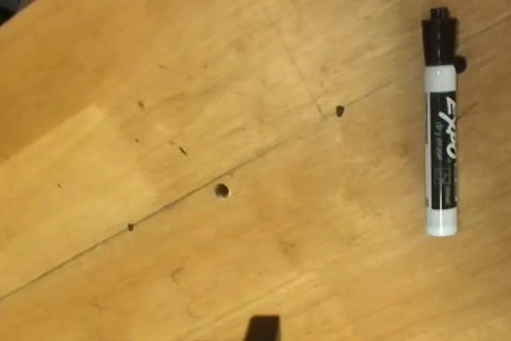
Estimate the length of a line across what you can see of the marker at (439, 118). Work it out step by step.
Physical span ≈ 12.1 cm
Edge pixels: (438, 8), (442, 236)
Apparent span = √((442 − 438)² + (236 − 8)²) = 228 px
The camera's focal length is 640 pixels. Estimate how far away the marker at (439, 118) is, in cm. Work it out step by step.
Distance from the camera = focal length × physical span / apparent span = 640 × 12.1 / 228 = 34.0 cm
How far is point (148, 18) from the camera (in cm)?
37.3
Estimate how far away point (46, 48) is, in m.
0.391
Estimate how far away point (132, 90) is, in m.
0.390
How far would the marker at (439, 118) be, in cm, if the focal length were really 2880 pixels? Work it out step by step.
Distance from the camera = focal length × physical span / apparent span = 2880 × 12.1 / 228 = 152.8 cm
